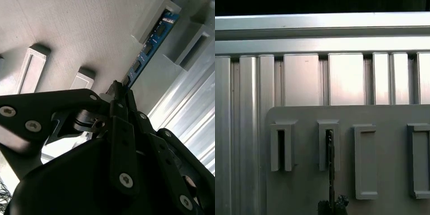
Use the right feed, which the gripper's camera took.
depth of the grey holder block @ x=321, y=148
~6.7 inches
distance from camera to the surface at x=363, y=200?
~7.3 inches
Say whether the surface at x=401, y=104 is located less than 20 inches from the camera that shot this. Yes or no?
yes
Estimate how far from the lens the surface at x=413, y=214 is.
~7.4 inches
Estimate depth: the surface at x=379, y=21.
~7.9 inches
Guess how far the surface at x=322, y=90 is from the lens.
~7.8 inches
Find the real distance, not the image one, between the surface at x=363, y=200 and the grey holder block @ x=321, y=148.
~2.4 inches
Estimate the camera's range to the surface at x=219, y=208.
~7.4 inches
